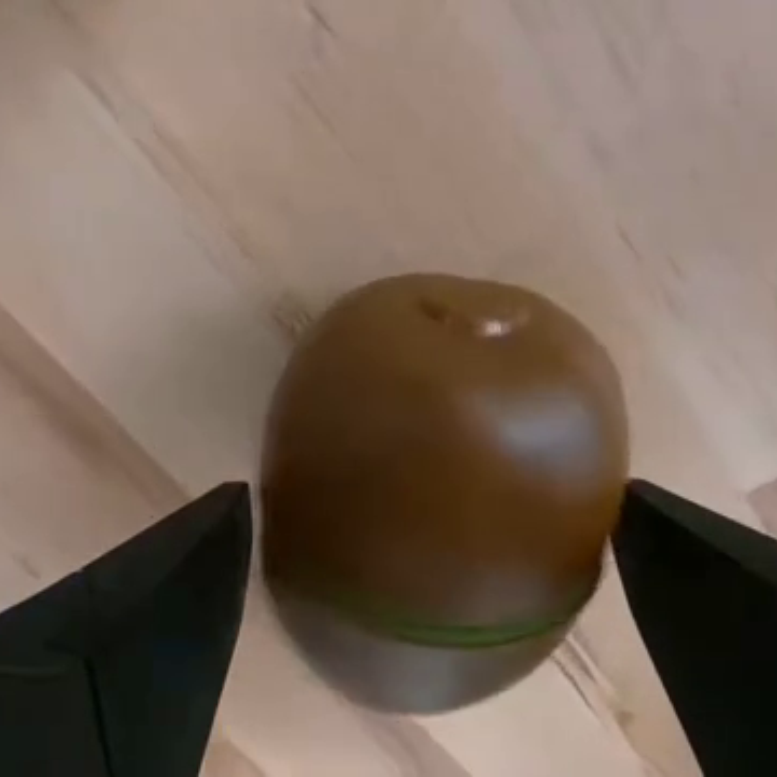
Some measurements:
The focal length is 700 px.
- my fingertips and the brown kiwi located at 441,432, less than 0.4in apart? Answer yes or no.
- No.
